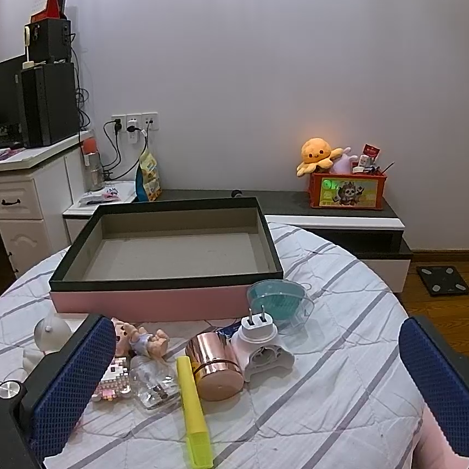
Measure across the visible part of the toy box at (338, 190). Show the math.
True span ≈ 33.3 cm
Endpoints: (308, 189), (383, 192)
Span in the image = √((383 - 308)² + (192 - 189)²) = 75 px
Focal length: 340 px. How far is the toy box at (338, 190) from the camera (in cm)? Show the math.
Distance from the camera = focal length × true span / span in the image = 340 × 33.3 / 75 = 151.0 cm
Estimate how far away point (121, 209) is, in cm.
55.7
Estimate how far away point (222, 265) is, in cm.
48.9
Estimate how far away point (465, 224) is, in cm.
168.0
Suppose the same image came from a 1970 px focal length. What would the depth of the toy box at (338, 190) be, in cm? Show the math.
Distance from the camera = focal length × true span / span in the image = 1970 × 33.3 / 75 = 874.7 cm
